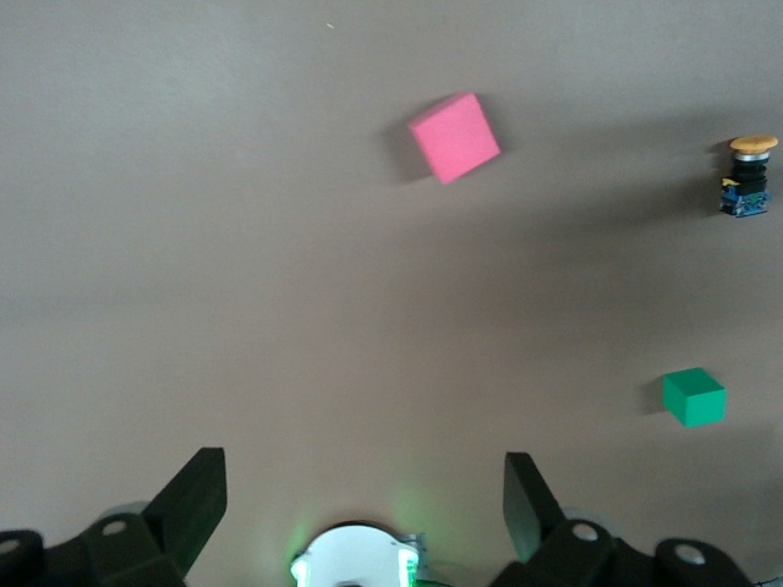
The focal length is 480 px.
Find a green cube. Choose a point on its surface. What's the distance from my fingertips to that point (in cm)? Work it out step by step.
Where the fingertips would meet: at (365, 477), depth ≈ 16.4 cm
Green cube: at (694, 396), depth ≈ 58.0 cm
Forward = object depth - fingertip depth = 58.0 - 16.4 = 41.6 cm
Right of the fingertips ≈ 37.9 cm
Down from the fingertips ≈ 5.9 cm
Distance = √(forward² + right² + down²) = √(41.6² + 37.9² + 5.9²) = 56.6 cm
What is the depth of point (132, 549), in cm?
9.6
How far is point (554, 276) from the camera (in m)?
0.554
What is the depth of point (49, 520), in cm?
66.0
